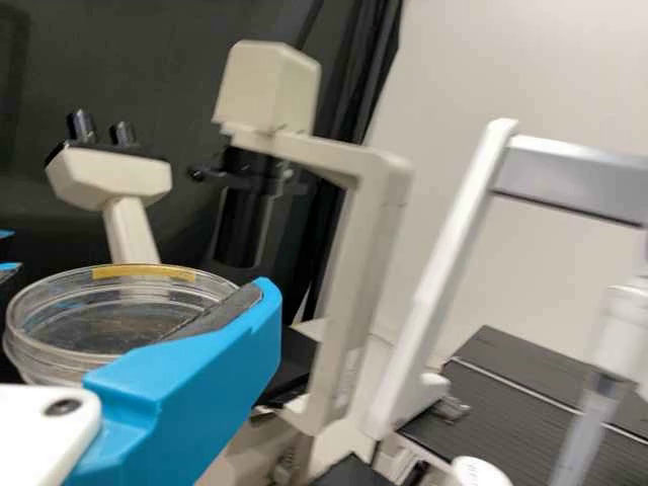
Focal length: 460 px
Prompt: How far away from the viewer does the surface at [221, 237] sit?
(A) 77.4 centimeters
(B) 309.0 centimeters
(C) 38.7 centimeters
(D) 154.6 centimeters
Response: C

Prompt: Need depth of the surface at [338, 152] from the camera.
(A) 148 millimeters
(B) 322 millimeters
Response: B

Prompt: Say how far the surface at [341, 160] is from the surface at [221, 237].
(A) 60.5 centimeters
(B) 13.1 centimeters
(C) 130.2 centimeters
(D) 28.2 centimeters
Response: B

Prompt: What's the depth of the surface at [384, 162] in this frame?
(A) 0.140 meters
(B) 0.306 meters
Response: B

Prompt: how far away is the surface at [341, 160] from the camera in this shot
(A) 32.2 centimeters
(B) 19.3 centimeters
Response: A

